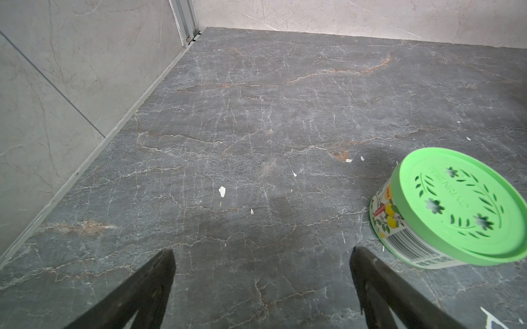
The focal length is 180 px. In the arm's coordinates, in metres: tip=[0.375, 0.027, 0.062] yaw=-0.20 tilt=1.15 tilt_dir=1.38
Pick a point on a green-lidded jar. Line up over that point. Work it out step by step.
Green-lidded jar: pixel (456, 207)
Where the gripper would land: (265, 277)
Gap right in the image ≈ 0.113 m
Gap up in the image ≈ 0.025 m
Image right, in the arm's axes = (cos(yaw), sin(yaw)) = (cos(-0.20), sin(-0.20)) = (0.980, -0.199)
Image up, in the arm's axes = (-sin(yaw), cos(yaw)) = (0.199, 0.980)
Move = gap right × image right + gap up × image up = 0.113 × (0.980, -0.199) + 0.025 × (0.199, 0.980) = (0.116, 0.002) m
Goal = tip + move = (0.375, 0.027) + (0.116, 0.002) = (0.491, 0.029) m
Length of the move = √(0.116² + 0.002²) = 0.116 m
Lined up to begin with (within 0.02 m)? 0.116 ≥ 0.02, so no
